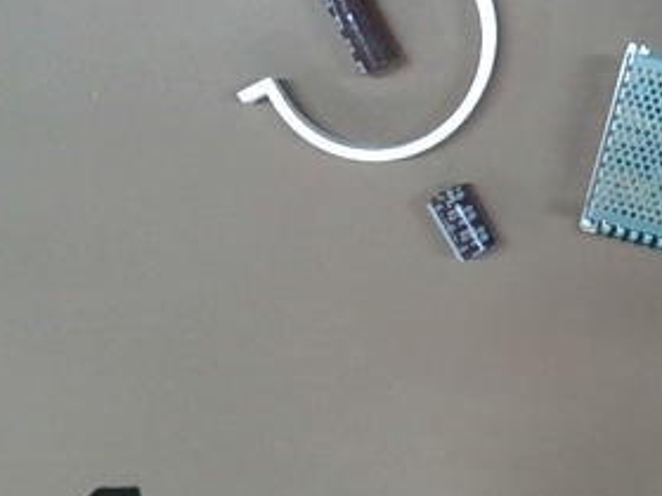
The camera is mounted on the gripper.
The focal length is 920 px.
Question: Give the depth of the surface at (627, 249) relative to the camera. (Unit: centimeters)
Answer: 61.2 cm.

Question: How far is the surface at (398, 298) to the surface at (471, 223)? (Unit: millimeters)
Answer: 86 mm.

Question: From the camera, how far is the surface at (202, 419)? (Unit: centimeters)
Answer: 71.8 cm.

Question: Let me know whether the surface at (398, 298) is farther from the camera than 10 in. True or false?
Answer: True.

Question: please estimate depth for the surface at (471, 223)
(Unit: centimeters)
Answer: 60.8 cm.

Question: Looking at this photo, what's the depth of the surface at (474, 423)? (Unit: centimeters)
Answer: 66.9 cm.

